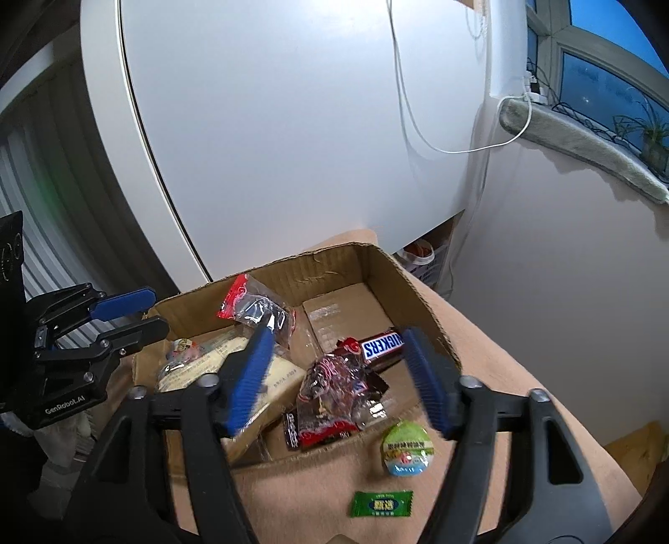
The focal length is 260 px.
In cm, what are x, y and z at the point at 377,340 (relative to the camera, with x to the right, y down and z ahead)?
(3.4, 6.3, 20.8)

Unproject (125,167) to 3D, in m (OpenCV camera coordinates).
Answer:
(-0.192, -0.089, 0.163)

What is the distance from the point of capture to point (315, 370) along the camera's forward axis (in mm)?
172

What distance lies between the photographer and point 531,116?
1.137 feet

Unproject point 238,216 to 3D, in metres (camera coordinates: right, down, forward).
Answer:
(-0.112, -0.057, 0.281)

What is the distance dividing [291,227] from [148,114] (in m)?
0.23

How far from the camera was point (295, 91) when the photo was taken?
0.23 metres

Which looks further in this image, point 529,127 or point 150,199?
point 529,127

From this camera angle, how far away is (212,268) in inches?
11.58

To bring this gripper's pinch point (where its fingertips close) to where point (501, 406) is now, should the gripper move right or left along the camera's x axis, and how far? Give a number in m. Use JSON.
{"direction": "right", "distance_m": 0.054}

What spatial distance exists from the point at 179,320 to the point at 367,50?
0.39 m

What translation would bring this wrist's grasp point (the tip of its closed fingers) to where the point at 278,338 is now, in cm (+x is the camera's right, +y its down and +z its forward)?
(-5.2, 2.8, 8.9)

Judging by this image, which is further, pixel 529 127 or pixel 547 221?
pixel 547 221

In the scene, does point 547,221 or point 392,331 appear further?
point 547,221

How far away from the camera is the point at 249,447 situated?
17.0 cm

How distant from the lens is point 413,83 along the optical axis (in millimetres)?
304

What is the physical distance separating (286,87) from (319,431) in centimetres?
31.2

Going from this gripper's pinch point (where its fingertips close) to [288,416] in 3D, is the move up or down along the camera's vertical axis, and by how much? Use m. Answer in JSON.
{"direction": "down", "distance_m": 0.080}

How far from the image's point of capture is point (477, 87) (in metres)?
0.39

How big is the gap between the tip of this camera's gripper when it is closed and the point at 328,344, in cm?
12.1

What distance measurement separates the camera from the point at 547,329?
1.683 ft

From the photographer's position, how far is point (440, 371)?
81 millimetres

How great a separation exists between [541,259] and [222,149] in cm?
67.1

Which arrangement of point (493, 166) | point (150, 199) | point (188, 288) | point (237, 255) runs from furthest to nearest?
point (493, 166) > point (237, 255) > point (188, 288) > point (150, 199)

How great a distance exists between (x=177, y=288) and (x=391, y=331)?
0.25 meters

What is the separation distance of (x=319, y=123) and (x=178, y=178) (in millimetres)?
169

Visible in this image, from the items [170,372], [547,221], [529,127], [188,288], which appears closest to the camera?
[170,372]
